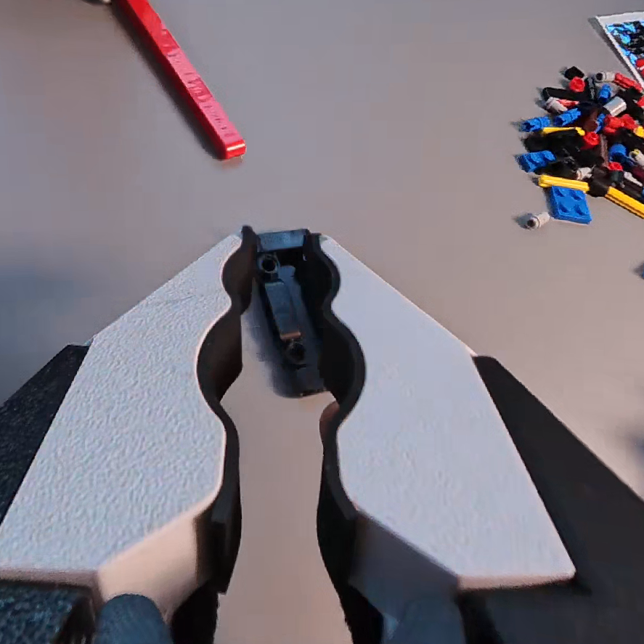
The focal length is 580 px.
90 mm — is point [184, 639] closer than that to the camera? Write 1 for yes and 0 for no.

0

Range to point [334, 17]? (Unit: millimeters)

268 mm.

How far is point [206, 473] from me, looking through this camera? (Unit: millimeters)

75 mm.

How far back from the lens is point [52, 352]? (Unit: millimeters)

166 mm.

Measure how far point [393, 387] and point [52, 352] are from each other. (Unit: millimeters)

117 mm.

Depth-wise, point [393, 387] or point [432, 54]: which comes first?

Point [393, 387].

